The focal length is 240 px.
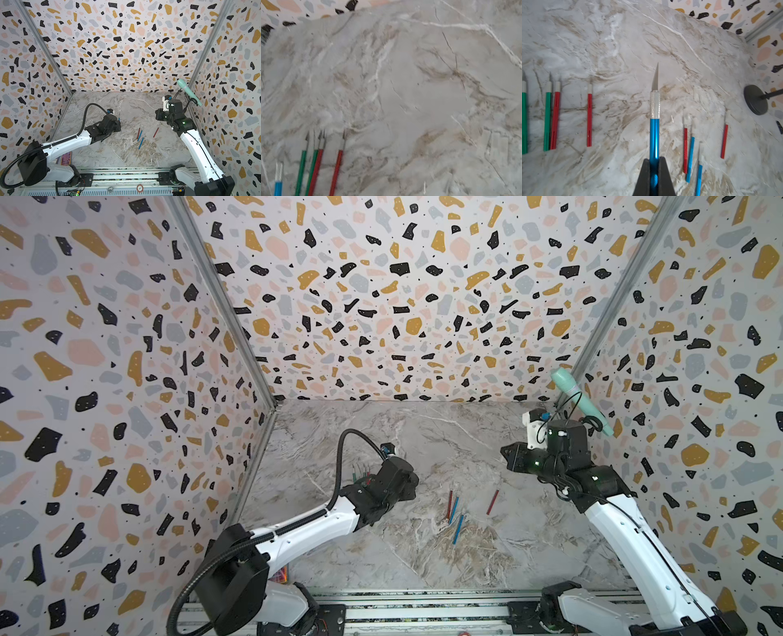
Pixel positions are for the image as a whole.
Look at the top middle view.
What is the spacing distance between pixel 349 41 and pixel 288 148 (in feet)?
0.888

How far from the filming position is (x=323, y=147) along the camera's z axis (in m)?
0.527

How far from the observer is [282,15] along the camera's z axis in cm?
79.4

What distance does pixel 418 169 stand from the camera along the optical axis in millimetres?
394

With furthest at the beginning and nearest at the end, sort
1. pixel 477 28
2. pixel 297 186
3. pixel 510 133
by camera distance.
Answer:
pixel 297 186, pixel 477 28, pixel 510 133

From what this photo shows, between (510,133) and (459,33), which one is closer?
(510,133)

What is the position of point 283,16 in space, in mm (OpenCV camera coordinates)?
(-306, -219, 797)

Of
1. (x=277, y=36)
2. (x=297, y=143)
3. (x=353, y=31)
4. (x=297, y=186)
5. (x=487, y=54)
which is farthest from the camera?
(x=277, y=36)

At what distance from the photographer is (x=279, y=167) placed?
0.543 m

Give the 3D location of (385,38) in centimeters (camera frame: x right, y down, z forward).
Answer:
(-0.9, -12.3, 57.0)

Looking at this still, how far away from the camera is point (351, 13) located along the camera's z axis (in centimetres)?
68.0

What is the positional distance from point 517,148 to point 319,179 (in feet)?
1.217

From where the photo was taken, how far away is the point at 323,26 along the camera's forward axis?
721mm

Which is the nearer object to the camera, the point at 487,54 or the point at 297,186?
the point at 487,54

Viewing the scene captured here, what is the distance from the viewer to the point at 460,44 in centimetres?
45.5

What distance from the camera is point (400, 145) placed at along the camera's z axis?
1.416 ft

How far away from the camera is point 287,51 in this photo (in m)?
0.763

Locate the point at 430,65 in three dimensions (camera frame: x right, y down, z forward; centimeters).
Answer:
(7.8, -5.8, 47.1)

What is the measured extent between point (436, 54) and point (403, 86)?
3.40 inches

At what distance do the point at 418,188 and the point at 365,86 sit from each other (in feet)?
0.793

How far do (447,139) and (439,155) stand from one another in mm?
27

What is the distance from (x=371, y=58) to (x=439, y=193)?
1.053 feet

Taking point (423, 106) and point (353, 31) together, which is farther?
point (353, 31)
